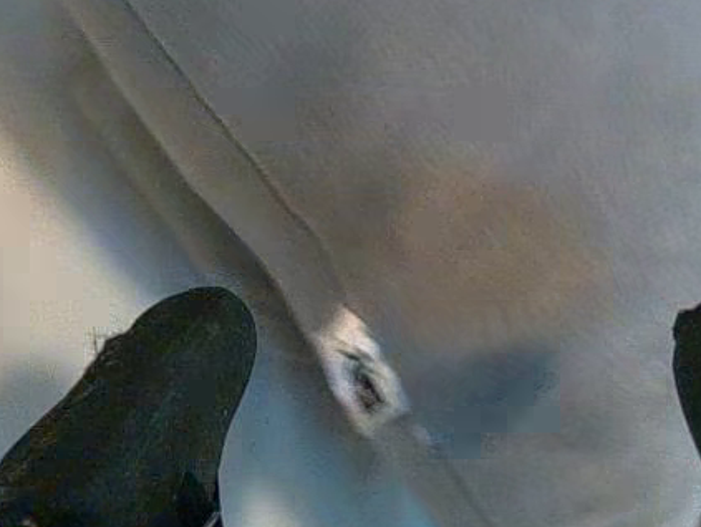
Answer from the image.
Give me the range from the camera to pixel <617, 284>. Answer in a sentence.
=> Measured from the camera, pixel <617, 284> is 0.123 m away.
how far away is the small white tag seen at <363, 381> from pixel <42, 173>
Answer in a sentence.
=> Pixel <42, 173> and the small white tag seen at <363, 381> sit about 0.113 m from each other.
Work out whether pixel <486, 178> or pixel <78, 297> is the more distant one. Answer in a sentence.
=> In terms of distance to the camera, between pixel <486, 178> and pixel <78, 297> the larger belongs to pixel <78, 297>.
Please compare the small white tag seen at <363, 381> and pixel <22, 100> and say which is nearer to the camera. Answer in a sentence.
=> The nearer to the camera, of the small white tag seen at <363, 381> and pixel <22, 100>, is the small white tag seen at <363, 381>.
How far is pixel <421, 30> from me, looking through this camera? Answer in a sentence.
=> The z-distance from the camera to pixel <421, 30> is 0.110 m.
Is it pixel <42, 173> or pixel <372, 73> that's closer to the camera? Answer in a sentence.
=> Between pixel <42, 173> and pixel <372, 73>, the one more in the foreground is pixel <372, 73>.
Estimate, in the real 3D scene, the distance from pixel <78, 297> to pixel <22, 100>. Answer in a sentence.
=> The distance of pixel <78, 297> from pixel <22, 100> is about 0.057 m.
